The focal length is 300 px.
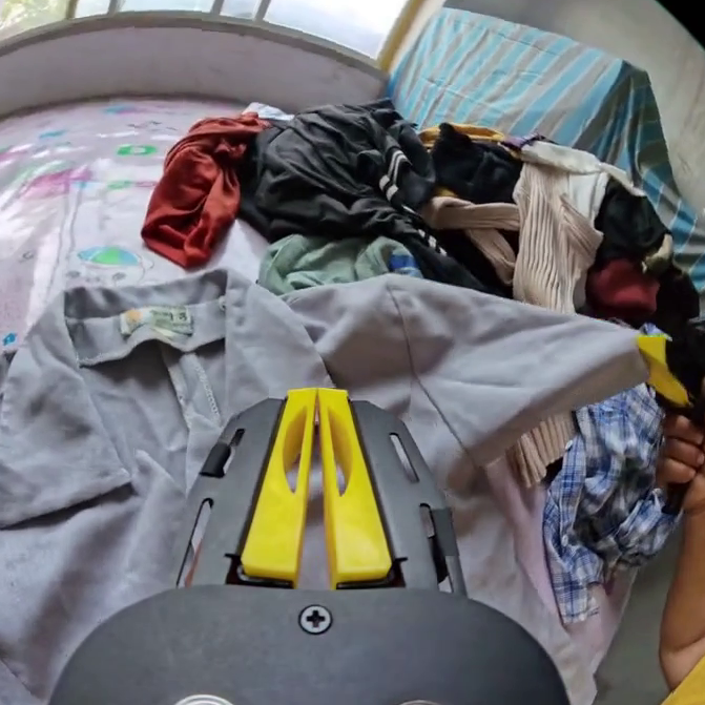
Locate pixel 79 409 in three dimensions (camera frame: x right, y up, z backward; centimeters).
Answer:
(-20.0, -3.5, -15.4)

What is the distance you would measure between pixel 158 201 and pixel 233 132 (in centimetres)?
27.5

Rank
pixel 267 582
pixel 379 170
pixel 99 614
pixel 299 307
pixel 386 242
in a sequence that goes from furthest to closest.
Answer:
1. pixel 379 170
2. pixel 386 242
3. pixel 299 307
4. pixel 99 614
5. pixel 267 582

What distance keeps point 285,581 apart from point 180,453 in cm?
18.9

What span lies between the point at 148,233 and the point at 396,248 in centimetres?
35.7

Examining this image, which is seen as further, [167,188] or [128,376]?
[167,188]

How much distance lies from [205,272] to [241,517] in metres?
0.319

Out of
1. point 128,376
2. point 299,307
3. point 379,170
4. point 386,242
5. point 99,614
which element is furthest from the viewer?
point 379,170

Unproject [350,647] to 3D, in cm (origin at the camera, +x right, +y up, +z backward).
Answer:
(0.2, -5.1, -3.6)

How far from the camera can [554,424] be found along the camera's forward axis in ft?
1.328

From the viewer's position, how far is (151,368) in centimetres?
22.8

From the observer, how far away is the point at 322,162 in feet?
1.660

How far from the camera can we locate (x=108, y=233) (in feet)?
1.054

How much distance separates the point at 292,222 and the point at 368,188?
0.162 meters

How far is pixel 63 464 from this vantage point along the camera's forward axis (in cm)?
13.3

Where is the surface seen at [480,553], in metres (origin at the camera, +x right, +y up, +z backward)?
(0.148, -0.207, -0.259)

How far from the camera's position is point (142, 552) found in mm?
134

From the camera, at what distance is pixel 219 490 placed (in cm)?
6.9

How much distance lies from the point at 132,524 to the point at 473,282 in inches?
18.97

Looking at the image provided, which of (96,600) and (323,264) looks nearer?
(96,600)

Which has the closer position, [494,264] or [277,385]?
[277,385]

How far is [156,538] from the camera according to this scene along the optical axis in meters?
0.143

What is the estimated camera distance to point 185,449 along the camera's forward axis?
20.1 centimetres
